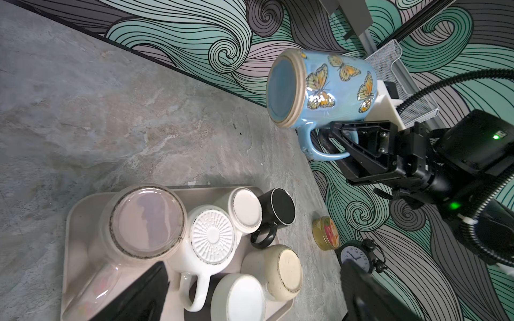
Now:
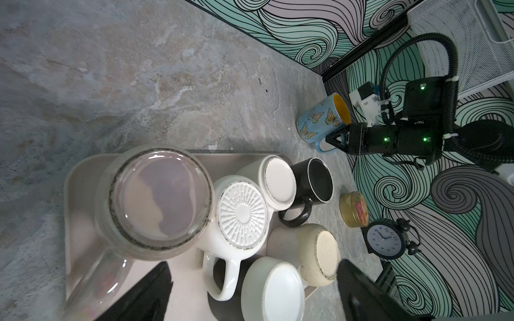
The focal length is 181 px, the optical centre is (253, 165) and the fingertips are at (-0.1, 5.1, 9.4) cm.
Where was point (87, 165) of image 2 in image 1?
[85, 203]
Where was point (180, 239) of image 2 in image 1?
[159, 250]
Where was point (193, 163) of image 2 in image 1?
[171, 196]
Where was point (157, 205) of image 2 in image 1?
[143, 226]
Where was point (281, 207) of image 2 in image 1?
[248, 230]
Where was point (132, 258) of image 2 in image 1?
[122, 267]
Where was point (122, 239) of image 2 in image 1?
[117, 251]
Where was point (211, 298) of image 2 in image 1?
[186, 312]
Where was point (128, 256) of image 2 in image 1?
[120, 265]
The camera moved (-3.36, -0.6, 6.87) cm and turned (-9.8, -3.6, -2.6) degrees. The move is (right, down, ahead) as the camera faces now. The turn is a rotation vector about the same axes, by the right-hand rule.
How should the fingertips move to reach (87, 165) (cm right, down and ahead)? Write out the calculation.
In image 1: (85, 203)
Lens distortion: small
With the camera's turn undone = (85, 203) rotated by (9.8, 3.6, 2.6) degrees = (107, 164)
Disparity in x = 107 - 87 = 20 px
Pixels from centre = 107 - 253 = -146 px
Depth = (focal length * move right - pixels from centre * move ahead) / disparity = (181 * (-3.36) - (-146) * 6.87) / 20 = (-608.16 - (-1003.02)) / 20 = 394.86 / 20 = 19.7 cm
Right of the camera = (x - centre x) * depth / focal length = (87 - 253) * 19.7 / 181 = -18.1 cm
Down from the camera = (y - centre y) * depth / focal length = (165 - 165) * 19.7 / 181 = 0.0 cm
From the fingertips = (right, down, depth) - fingertips = (-18.1, 0.0, 19.7) - (-0.1, 5.1, 9.4) = (-18.0, -5.1, 10.3) cm
Would closing now pinch that exact spot? no
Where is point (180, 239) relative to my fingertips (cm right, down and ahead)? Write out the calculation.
In image 1: (159, 250)
Lens distortion: small
With the camera's turn undone = (159, 250) rotated by (9.8, 3.6, 2.6) degrees = (175, 209)
Disparity in y = 209 - 239 = -30 px
Pixels from centre = 209 - 165 = 44 px
Depth = (focal length * move down - pixels from centre * move ahead) / disparity = (181 * (-0.6) - 44 * 6.87) / (-30) = (-108.6 - 302.28) / (-30) = -410.88 / (-30) = 13.7 cm
Right of the camera ≈ -5.5 cm
Down from the camera ≈ 5.2 cm
From the fingertips = (right, down, depth) - fingertips = (-5.5, 5.2, 13.7) - (-0.1, 5.1, 9.4) = (-5.4, 0.1, 4.3) cm
Would closing now pinch that exact spot? no
